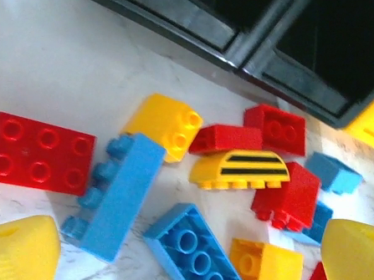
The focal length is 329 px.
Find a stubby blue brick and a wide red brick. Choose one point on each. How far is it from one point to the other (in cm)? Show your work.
Stubby blue brick: pixel (192, 260), depth ≈ 18.8 cm
Wide red brick: pixel (38, 160), depth ≈ 15.3 cm
Offset across the image ≈ 9.5 cm
Depth offset = 18.8 − 15.3 = 3.5 cm
Distance = √(offset across the image² + depth offset²) = √(9.5² + 3.5²) = 10.1 cm
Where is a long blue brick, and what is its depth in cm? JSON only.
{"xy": [115, 195], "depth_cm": 16.0}
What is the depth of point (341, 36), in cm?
28.8
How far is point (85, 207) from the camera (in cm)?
16.7
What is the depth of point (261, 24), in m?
0.20
